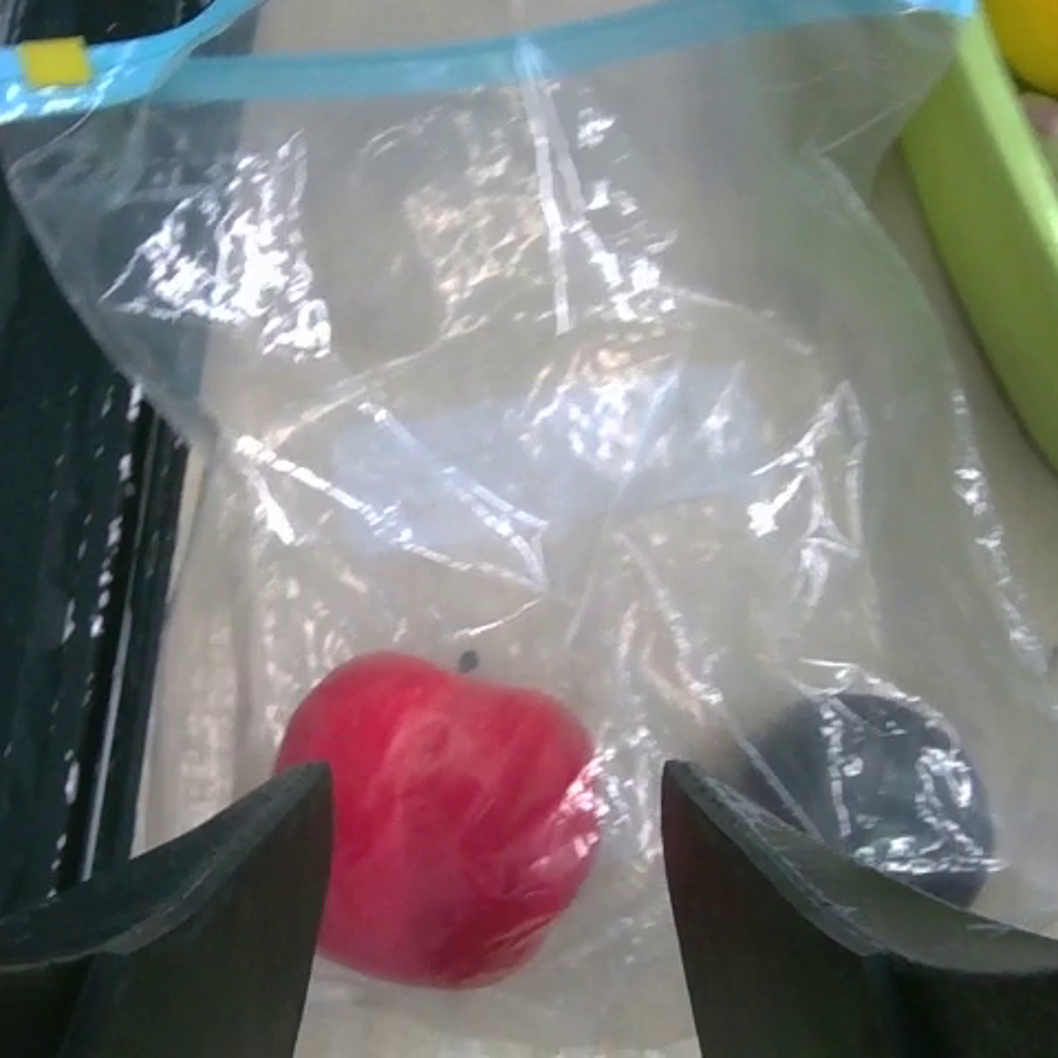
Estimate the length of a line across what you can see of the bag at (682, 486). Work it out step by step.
Physical span ~ 23.5 cm
Endpoints: (181, 563), (970, 442)
Span in the image = sqrt((970 - 181)**2 + (563 - 442)**2) = 798 px
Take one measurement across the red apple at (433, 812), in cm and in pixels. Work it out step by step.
Physical span ~ 6.4 cm
Endpoints: (388, 978), (471, 678)
Span in the image = sqrt((471 - 388)**2 + (978 - 678)**2) = 311 px
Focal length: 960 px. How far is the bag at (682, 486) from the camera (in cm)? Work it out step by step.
Depth = focal length * physical span / span in the image = 960 * 23.5 / 798 = 28.3 cm
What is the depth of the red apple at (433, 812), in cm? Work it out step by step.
Depth = focal length * physical span / span in the image = 960 * 6.4 / 311 = 19.8 cm
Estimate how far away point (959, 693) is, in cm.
27.0
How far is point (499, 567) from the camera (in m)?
0.28
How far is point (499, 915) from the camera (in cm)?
19.5
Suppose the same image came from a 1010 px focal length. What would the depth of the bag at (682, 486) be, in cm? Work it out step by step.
Depth = focal length * physical span / span in the image = 1010 * 23.5 / 798 = 29.7 cm
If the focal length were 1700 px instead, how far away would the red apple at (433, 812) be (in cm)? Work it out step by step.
Depth = focal length * physical span / span in the image = 1700 * 6.4 / 311 = 35.0 cm
